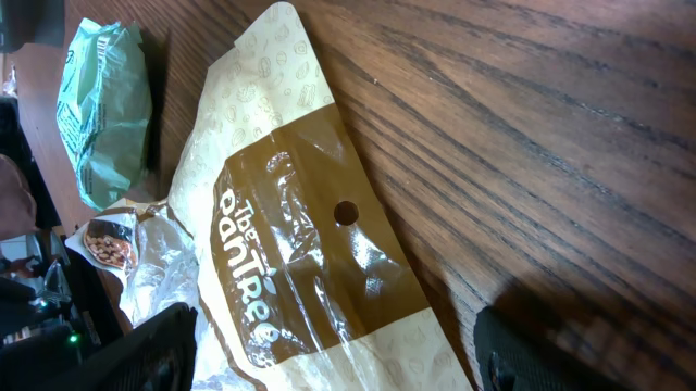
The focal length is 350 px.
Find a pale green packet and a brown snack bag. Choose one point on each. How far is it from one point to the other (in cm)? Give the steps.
Pale green packet: pixel (104, 101), depth ~ 19.3 cm
Brown snack bag: pixel (312, 297), depth ~ 11.1 cm
Offset across the image ~ 14.8 cm
Depth offset = 19.3 - 11.1 = 8.2 cm
Distance = sqrt(offset across the image**2 + depth offset**2) = sqrt(14.8**2 + 8.2**2) = 16.9 cm
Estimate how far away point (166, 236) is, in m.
0.194
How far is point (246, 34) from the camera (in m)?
0.138
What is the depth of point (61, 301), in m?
0.365
